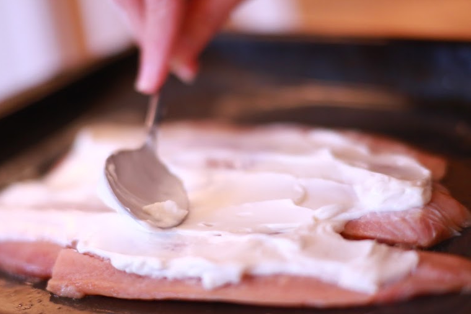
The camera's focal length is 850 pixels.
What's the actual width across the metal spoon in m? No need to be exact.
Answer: 0.04 metres
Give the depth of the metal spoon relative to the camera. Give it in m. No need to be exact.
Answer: 0.48 metres
